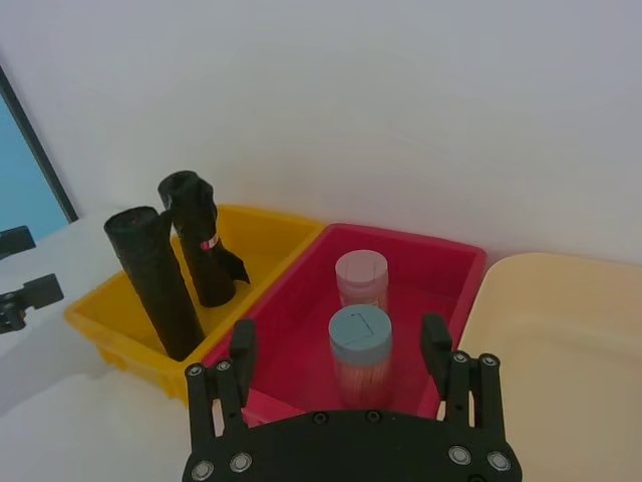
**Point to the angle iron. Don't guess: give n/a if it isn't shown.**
n/a

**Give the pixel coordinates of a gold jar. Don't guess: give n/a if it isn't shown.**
n/a

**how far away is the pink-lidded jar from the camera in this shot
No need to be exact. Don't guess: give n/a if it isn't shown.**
Approx. 36 cm

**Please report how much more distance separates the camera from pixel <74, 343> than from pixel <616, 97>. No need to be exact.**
Approx. 16 cm

